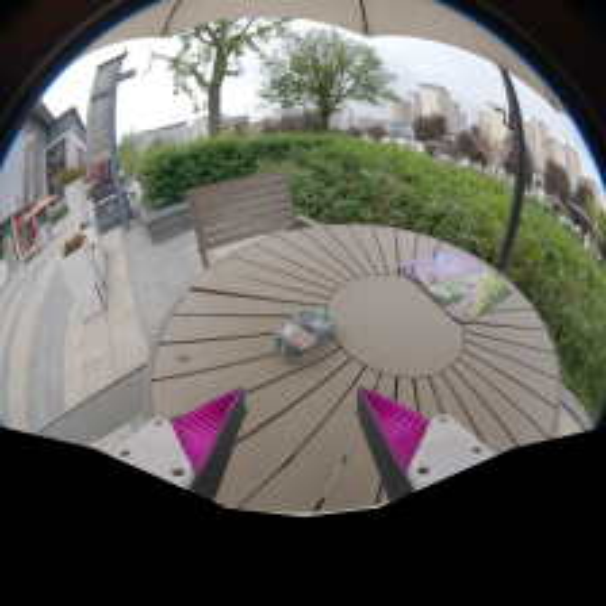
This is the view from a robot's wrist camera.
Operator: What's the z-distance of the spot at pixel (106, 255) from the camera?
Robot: 256.3 centimeters.
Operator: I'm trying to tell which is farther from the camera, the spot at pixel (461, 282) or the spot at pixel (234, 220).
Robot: The spot at pixel (234, 220).
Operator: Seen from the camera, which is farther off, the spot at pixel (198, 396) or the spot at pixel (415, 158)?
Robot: The spot at pixel (415, 158).
